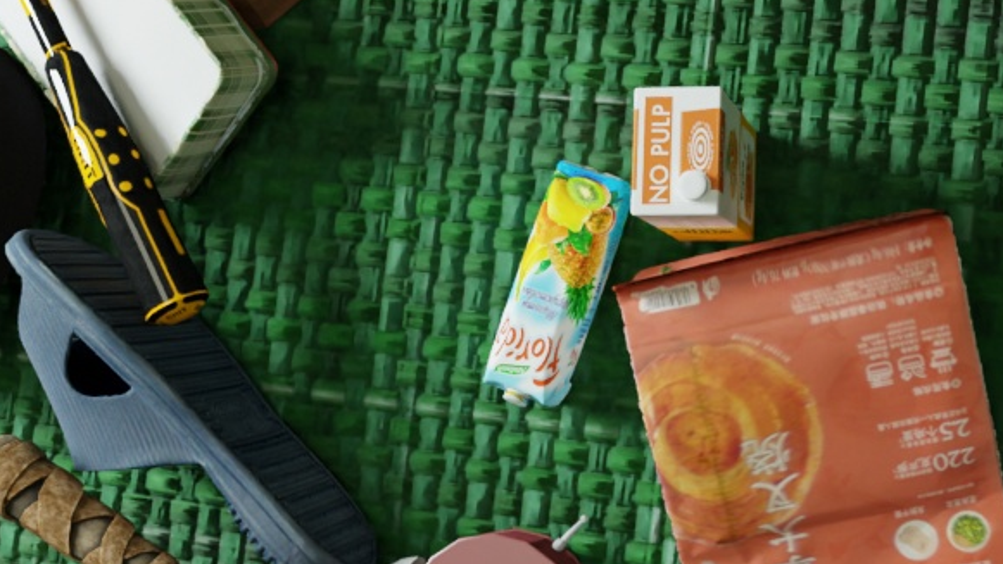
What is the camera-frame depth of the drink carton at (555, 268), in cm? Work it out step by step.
Edges: (599, 172), (515, 404)
Real size parallel to the image plane ≈ 12.9 cm
Size in pixels = √((599 - 515)² + (404 - 172)²) = 247 px
Focal length ≈ 1580 px
Distance = focal length × real size / size in pixels = 1580 × 12.9 / 247 = 82.5 cm
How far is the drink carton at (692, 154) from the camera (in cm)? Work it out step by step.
Edges: (692, 86), (692, 241)
Real size parallel to the image plane ≈ 7.5 cm
Size in pixels = 241 - 86 = 155 px
Distance = focal length × real size / size in pixels = 1580 × 7.5 / 155 = 76.5 cm
